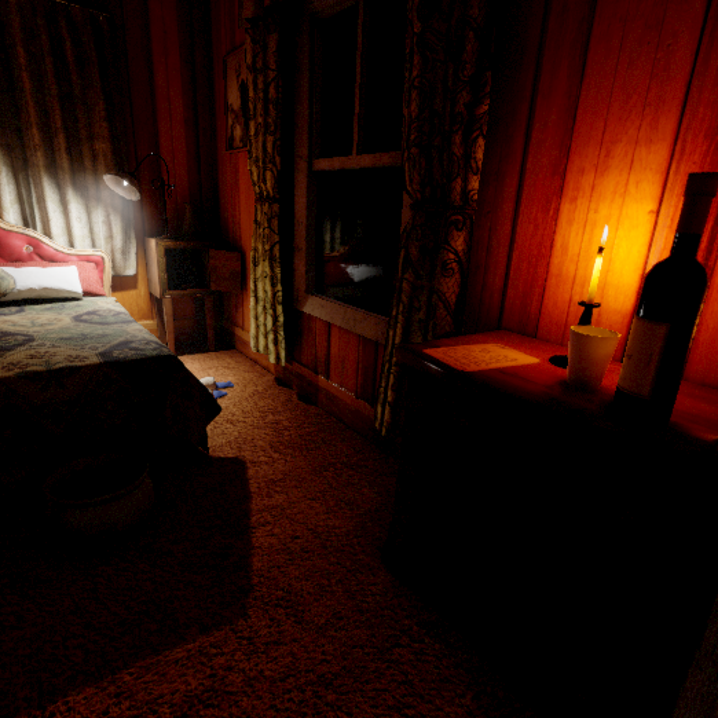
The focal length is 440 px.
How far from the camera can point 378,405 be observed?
207 centimetres

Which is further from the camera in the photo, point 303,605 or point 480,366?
point 303,605

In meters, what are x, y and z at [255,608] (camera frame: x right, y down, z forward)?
(-0.32, 0.78, 1.39)

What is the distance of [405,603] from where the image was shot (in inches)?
55.8

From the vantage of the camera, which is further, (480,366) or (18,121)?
(18,121)

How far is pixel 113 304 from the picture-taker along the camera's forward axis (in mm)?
3056

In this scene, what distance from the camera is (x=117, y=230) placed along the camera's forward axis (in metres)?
3.43

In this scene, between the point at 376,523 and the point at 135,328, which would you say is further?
the point at 135,328

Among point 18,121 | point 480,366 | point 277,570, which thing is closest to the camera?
point 480,366

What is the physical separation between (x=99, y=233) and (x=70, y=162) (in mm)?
473

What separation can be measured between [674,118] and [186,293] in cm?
330

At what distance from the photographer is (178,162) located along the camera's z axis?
12.0 ft

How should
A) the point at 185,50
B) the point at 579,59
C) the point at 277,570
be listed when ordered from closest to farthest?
the point at 579,59, the point at 277,570, the point at 185,50

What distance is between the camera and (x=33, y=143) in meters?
3.05

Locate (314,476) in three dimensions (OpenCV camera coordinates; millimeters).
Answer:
(-204, 560, 2098)

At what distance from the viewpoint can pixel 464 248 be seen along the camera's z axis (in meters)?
1.56

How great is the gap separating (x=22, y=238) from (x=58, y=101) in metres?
0.93

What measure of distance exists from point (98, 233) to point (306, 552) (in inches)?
116

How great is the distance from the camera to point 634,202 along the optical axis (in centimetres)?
119

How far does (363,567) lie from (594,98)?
167cm

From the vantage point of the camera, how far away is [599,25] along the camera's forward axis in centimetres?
121

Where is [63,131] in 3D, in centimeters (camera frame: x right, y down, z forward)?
(-196, -152, 311)

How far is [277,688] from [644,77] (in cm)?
188
